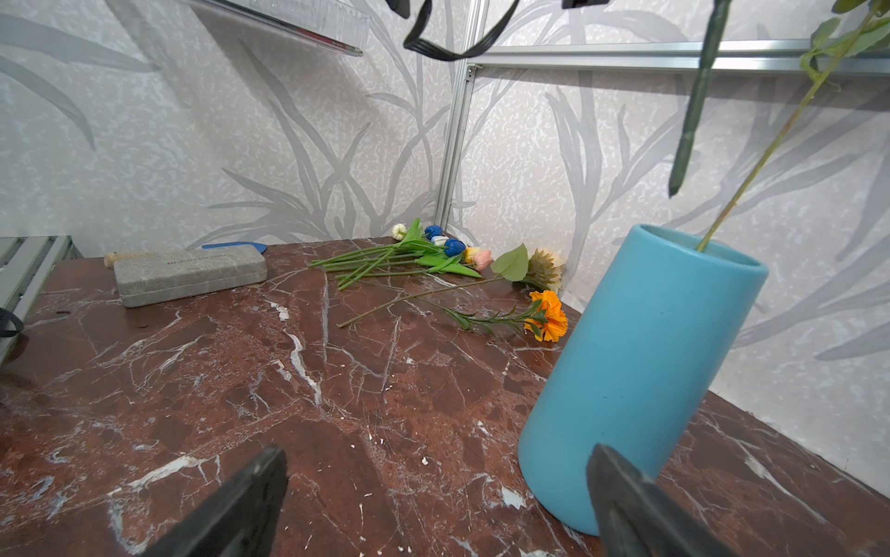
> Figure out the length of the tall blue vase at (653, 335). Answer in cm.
20.5 cm.
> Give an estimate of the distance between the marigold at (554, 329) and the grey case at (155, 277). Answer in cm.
53.6 cm.
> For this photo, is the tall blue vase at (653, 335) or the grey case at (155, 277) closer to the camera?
The tall blue vase.
